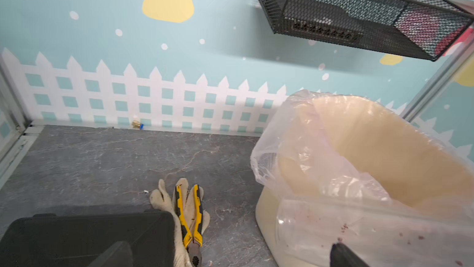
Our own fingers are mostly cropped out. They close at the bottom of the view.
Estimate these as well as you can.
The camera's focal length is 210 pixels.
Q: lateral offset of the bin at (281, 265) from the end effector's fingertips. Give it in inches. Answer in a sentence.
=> I need to move sideways to line up with the bin at (281, 265), and the move is 3.8 in right.
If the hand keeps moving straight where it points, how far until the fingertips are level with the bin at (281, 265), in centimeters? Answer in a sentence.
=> Counting only the direction the gripper points, the bin at (281, 265) is ahead of the jaw tips by 17.8 cm.
